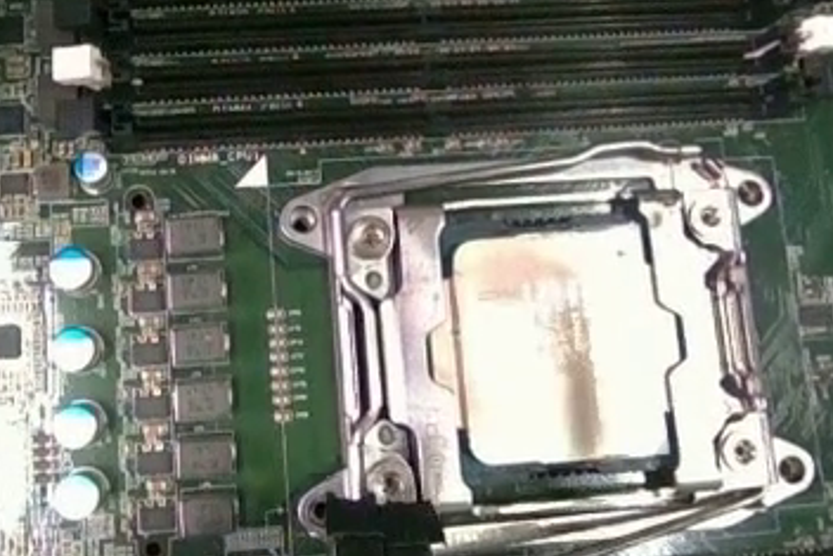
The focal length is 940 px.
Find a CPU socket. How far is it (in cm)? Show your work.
Position in the image: (550, 344)
Endpoints: (339, 367), (752, 328)
Span in the image = √((752 − 339)² + (367 − 328)²) = 415 px
Real span ≈ 8.4 cm
Depth = focal length × real span / span in the image = 940 × 8.4 / 415 = 19.0 cm
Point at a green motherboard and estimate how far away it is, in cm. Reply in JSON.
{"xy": [8, 209], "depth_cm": 18.7}
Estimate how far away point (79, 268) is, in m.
0.178
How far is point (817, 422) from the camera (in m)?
0.191
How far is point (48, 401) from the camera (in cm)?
18.0
